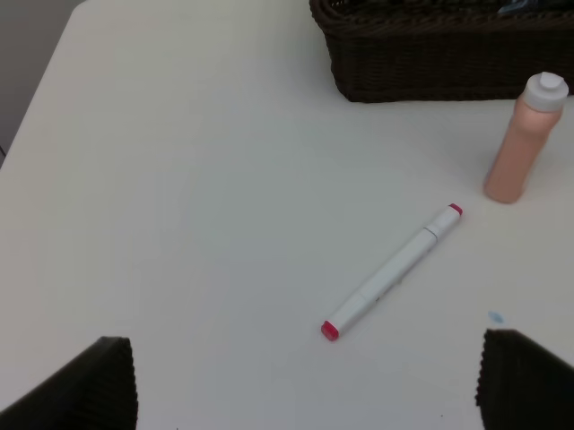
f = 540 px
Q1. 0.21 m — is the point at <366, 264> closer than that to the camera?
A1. No.

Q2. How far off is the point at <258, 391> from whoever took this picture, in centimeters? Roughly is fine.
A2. 35 cm.

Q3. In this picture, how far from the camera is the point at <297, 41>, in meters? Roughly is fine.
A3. 0.58 m.

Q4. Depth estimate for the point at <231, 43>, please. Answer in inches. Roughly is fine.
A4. 23 in.

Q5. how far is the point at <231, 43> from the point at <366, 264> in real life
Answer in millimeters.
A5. 310 mm.

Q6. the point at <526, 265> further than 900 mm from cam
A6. No.

